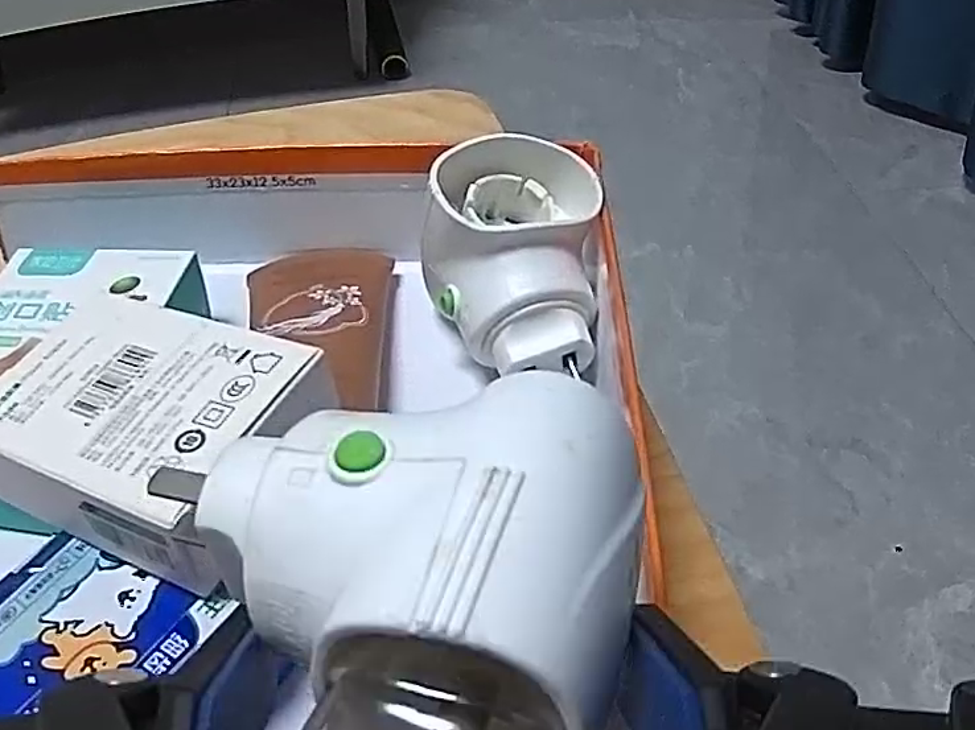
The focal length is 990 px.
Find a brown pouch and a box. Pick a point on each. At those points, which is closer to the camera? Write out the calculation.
Brown pouch: pixel (326, 298), depth ~ 30.0 cm
Box: pixel (128, 394), depth ~ 21.9 cm
Depths: 21.9 < 30.0
Answer: box
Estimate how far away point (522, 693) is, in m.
0.111
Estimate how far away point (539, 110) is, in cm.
127.7
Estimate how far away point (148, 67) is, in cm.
143.2
